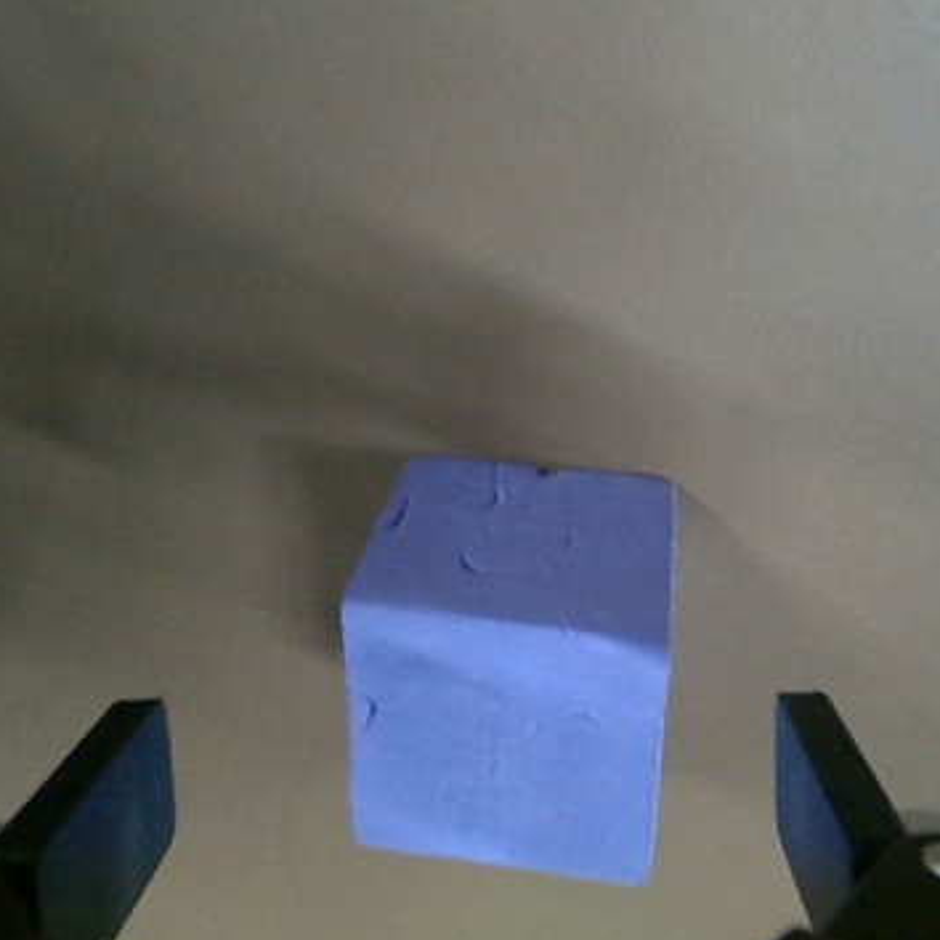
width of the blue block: 0.06 m
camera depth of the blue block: 0.19 m
